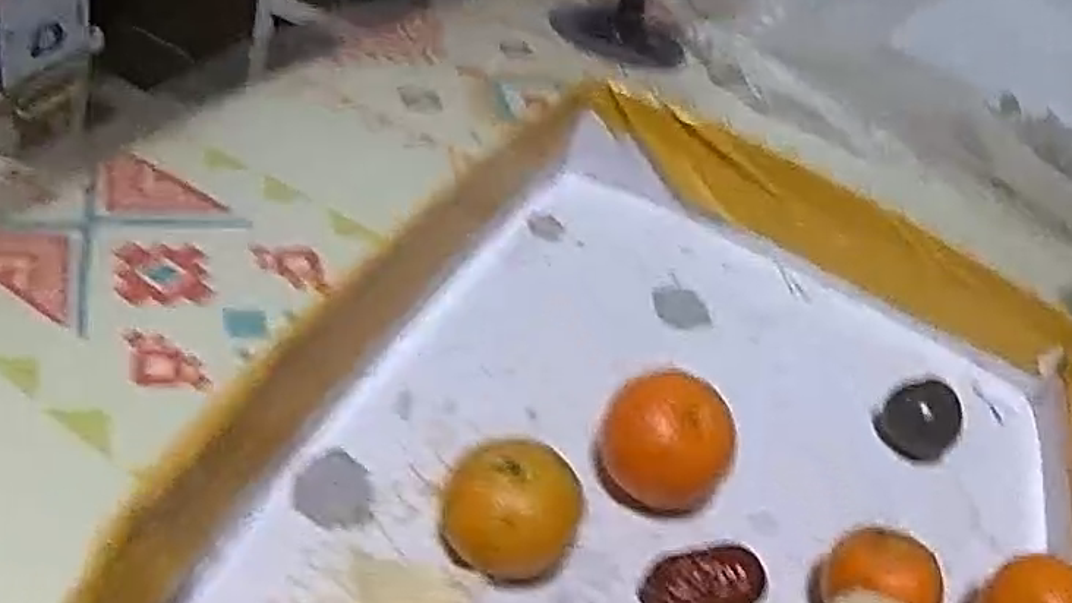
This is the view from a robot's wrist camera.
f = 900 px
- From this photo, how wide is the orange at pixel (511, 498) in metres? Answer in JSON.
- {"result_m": 0.032}
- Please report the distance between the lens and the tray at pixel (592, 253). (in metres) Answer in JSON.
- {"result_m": 0.323}
